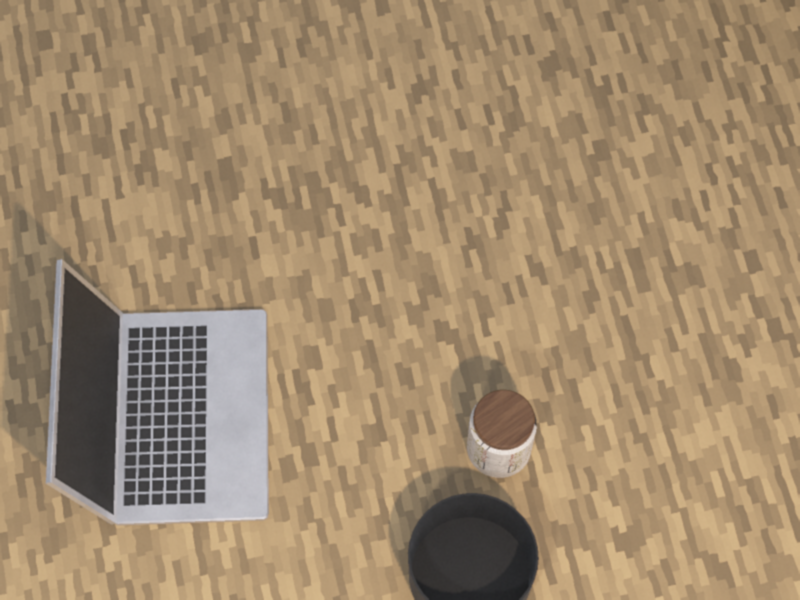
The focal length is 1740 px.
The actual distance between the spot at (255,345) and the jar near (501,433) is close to 39 cm.
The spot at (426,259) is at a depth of 253 cm.
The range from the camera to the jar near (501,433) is 229 cm.
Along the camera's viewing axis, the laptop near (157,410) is 242 cm out.
